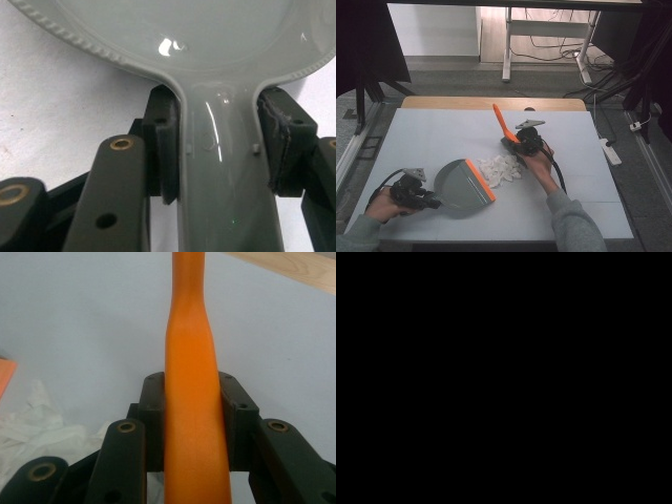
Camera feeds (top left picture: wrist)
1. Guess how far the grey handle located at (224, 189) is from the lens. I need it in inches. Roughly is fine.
About 3 in from the camera.
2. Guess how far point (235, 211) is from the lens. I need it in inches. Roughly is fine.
About 3 in from the camera.
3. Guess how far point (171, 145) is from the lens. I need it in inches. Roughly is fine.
About 3 in from the camera.
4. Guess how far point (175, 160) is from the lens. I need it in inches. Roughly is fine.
About 3 in from the camera.
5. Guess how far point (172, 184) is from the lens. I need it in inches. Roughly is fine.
About 3 in from the camera.
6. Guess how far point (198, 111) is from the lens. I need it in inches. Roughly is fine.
About 4 in from the camera.
